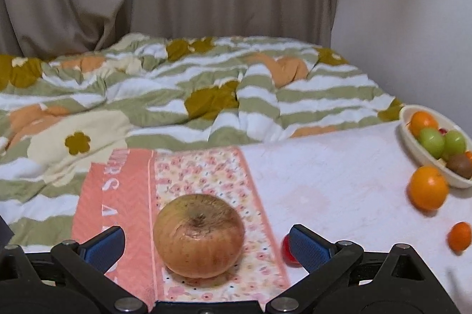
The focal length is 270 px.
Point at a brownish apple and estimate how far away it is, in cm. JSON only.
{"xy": [199, 236], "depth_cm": 18.1}
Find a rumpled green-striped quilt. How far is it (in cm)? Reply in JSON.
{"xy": [136, 99], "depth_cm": 75.0}
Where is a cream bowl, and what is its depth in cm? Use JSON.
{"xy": [420, 148], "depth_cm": 28.9}
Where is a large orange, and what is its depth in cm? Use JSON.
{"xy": [428, 187], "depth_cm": 23.5}
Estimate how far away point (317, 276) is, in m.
0.075
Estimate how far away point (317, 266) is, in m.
0.107
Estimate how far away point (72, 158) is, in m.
0.581
